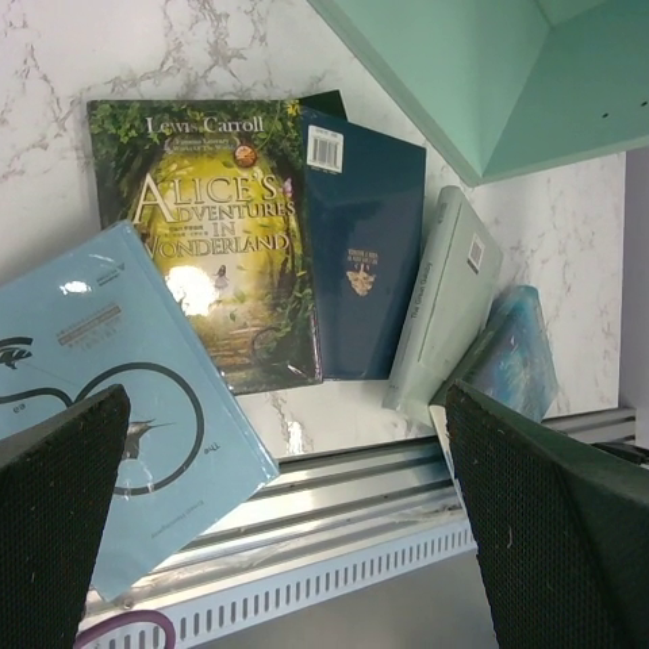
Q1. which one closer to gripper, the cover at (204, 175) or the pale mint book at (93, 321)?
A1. The pale mint book.

